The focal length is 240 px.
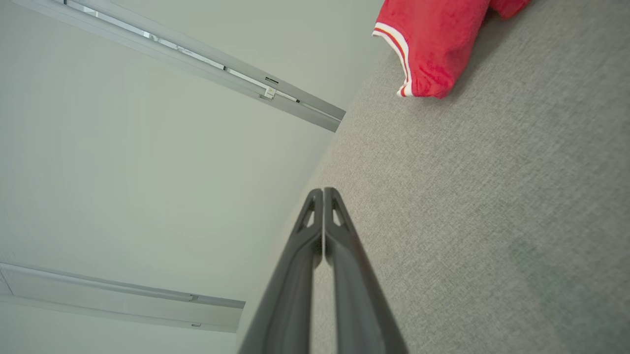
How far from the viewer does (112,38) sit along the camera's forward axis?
1.857ft

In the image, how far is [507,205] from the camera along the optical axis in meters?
0.14

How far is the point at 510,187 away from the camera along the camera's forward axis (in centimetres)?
13.9

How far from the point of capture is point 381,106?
0.30 m

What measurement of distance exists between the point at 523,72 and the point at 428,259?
0.455ft

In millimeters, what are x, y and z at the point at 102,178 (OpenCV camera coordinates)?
(-681, 7, 759)

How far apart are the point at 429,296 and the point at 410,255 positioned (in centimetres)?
3.2

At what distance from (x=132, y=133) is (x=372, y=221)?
0.76m

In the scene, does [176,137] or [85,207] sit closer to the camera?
[176,137]

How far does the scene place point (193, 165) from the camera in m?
0.77

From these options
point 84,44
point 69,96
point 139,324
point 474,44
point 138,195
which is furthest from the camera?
point 139,324

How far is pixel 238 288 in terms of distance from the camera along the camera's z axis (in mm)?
1134

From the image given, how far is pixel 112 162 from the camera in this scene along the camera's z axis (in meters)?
0.73

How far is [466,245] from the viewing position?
0.499ft

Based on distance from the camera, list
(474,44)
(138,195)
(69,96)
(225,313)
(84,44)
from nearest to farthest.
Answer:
(474,44) → (84,44) → (69,96) → (138,195) → (225,313)

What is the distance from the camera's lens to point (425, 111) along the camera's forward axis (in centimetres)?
22.1

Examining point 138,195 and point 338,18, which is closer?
point 338,18

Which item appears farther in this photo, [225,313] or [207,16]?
[225,313]

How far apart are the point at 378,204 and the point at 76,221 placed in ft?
3.57

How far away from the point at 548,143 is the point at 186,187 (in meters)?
0.88

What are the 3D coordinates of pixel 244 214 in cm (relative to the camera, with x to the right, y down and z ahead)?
(-25.7, 13.9, 89.5)

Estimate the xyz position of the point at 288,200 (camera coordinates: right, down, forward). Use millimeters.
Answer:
(-94, 89, 883)

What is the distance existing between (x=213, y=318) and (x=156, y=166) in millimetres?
764
